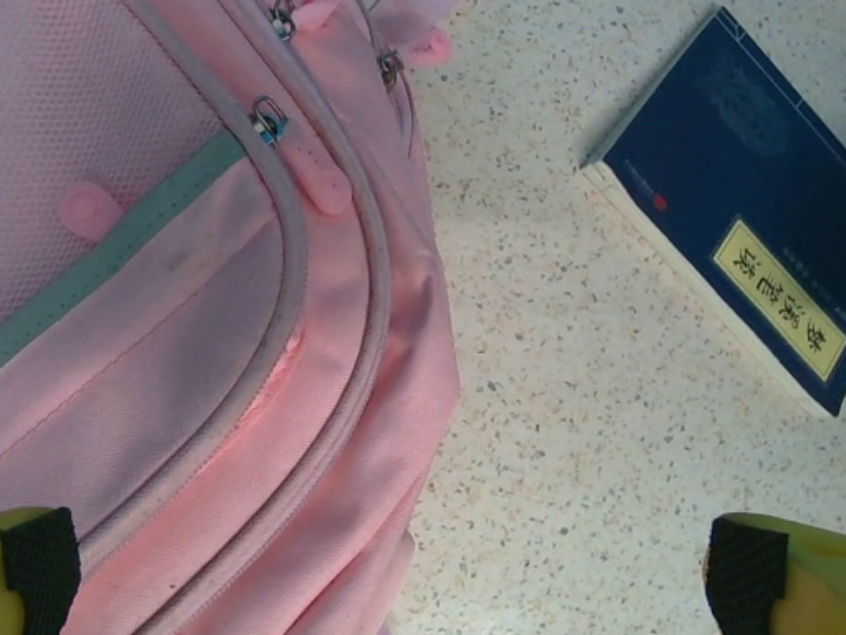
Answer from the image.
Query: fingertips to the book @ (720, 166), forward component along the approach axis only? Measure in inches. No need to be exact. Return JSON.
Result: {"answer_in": 10}
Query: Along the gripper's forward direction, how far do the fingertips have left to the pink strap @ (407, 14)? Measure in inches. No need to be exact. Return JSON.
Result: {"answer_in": 10}
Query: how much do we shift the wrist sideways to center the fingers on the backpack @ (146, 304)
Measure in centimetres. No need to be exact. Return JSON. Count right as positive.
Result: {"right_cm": -6}
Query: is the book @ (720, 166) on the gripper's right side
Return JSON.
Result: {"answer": true}
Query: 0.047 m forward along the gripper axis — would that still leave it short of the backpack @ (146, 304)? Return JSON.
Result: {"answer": true}
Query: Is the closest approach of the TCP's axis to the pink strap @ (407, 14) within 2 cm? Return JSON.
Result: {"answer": false}
